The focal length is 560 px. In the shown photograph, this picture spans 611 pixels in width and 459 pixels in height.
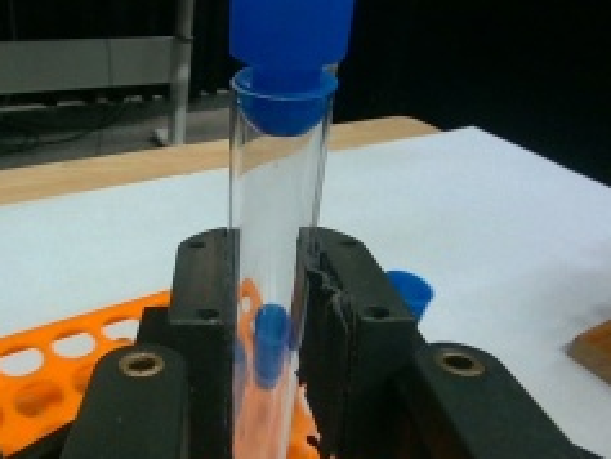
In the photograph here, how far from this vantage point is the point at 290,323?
0.275 ft

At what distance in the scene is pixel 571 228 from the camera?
0.53m

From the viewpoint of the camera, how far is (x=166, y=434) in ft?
0.18

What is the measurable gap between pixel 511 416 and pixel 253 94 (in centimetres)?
4.6

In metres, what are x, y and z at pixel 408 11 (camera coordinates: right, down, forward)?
(0.239, -0.522, 1.428)

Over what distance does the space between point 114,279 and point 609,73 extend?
3.385 feet

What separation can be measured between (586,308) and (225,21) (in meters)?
2.25

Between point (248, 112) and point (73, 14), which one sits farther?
point (73, 14)

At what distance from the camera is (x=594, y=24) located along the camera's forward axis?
3.602 ft

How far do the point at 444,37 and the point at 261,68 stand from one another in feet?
4.57

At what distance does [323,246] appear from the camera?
0.302 ft

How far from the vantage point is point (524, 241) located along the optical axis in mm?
494

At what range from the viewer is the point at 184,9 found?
174.8 cm

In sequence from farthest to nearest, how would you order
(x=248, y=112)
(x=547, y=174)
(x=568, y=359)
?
(x=547, y=174)
(x=568, y=359)
(x=248, y=112)

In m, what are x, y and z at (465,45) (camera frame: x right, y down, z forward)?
(0.341, -0.401, 1.315)

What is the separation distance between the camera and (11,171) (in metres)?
0.46

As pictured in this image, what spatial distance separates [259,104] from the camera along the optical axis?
2.64 inches

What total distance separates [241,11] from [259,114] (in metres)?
0.01

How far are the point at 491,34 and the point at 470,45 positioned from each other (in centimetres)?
5.1

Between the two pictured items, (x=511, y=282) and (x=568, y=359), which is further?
(x=511, y=282)

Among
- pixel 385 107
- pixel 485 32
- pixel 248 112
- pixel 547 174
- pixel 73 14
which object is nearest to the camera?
pixel 248 112

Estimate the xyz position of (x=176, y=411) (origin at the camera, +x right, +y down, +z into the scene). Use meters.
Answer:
(-0.014, 0.020, 0.059)

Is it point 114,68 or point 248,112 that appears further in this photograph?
point 114,68
